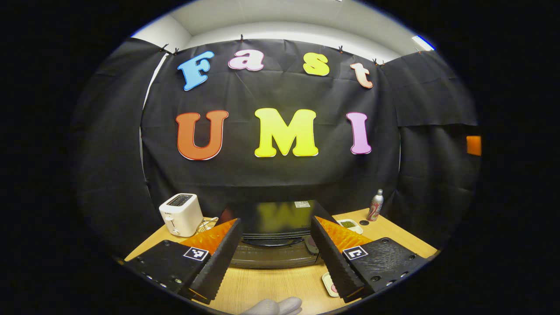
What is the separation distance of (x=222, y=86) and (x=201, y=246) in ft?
2.718

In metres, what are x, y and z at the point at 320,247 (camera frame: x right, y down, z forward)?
(0.037, 0.087, 0.098)

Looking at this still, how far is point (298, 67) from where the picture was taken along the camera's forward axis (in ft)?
2.257

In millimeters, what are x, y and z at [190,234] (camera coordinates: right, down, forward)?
(-334, 318, 379)

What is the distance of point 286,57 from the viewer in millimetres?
670

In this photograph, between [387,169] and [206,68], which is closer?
[206,68]

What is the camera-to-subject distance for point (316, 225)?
12.3cm

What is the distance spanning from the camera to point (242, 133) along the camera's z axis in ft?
2.182

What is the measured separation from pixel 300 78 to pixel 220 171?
2.451ft

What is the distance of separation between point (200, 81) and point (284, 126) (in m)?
0.606

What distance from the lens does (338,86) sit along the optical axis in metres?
0.717

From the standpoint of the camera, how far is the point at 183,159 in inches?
23.66

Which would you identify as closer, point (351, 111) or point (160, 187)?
point (160, 187)

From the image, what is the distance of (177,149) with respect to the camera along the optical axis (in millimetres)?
591

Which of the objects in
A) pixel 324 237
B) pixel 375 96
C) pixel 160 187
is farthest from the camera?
pixel 375 96

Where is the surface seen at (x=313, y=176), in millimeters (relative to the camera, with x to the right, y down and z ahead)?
(177, 90, 706)

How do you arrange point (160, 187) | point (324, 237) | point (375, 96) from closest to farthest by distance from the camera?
1. point (324, 237)
2. point (160, 187)
3. point (375, 96)

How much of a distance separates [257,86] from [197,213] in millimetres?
783

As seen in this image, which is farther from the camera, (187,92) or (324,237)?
(187,92)

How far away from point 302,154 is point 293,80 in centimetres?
50.3

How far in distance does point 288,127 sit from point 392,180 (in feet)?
2.760

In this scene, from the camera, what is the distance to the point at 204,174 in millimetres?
628

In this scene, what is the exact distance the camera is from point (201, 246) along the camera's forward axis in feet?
0.241
